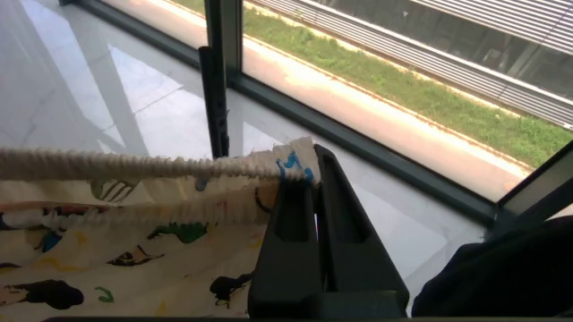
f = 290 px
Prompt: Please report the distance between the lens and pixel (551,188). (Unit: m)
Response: Depth: 0.779 metres.

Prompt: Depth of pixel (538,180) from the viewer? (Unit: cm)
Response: Estimated at 85.1 centimetres.

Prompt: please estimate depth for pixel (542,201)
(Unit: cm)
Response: Approximately 78.5 centimetres.

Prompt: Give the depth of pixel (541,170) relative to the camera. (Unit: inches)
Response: It's about 33.4 inches away.

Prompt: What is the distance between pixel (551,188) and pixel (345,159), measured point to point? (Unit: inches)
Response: Roughly 24.1 inches in a straight line.

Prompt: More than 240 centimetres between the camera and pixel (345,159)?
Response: No

